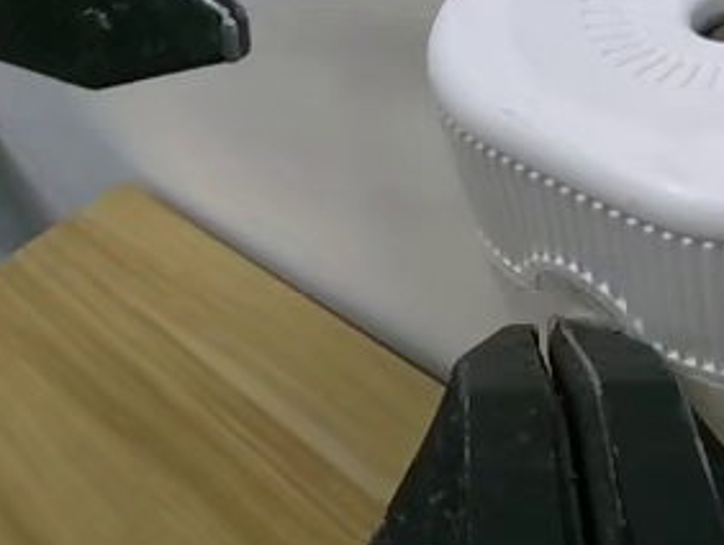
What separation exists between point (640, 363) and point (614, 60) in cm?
3.0

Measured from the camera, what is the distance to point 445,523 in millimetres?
66

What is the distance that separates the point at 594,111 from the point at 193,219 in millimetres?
510

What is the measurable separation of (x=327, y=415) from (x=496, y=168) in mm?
326

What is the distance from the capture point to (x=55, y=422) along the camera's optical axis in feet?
1.498

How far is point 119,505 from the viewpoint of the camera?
1.344 ft

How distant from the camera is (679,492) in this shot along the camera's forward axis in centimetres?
6.6

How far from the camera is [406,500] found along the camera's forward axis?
71 mm

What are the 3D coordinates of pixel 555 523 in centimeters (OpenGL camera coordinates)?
(1.3, -1.6, -6.5)

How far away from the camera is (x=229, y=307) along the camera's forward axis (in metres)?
0.485

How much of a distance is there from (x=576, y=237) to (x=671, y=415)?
0.025 metres

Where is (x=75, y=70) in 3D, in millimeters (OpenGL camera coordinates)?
(-40, 28, -144)

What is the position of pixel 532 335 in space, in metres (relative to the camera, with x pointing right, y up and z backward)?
(0.015, -0.005, -0.086)

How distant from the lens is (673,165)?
80 mm

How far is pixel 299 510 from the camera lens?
0.382 meters

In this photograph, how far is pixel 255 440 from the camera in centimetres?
41.4
